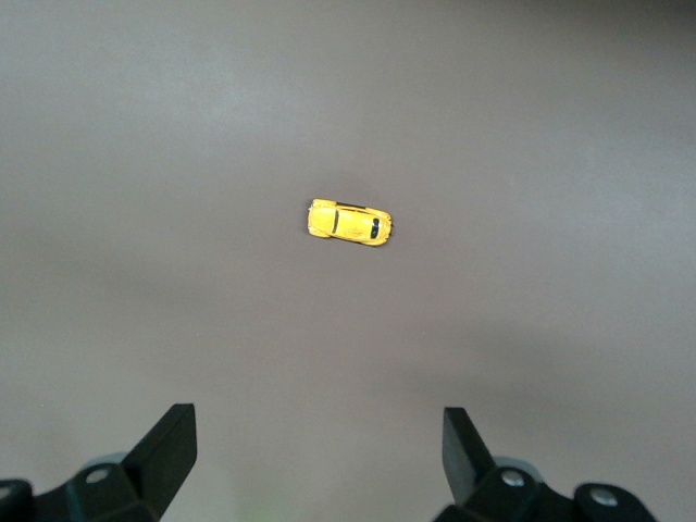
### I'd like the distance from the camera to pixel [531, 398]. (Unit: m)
Approx. 0.579 m

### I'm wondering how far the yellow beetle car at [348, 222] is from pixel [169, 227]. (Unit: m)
Approx. 0.251 m

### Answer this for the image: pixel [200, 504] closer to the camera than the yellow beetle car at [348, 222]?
No

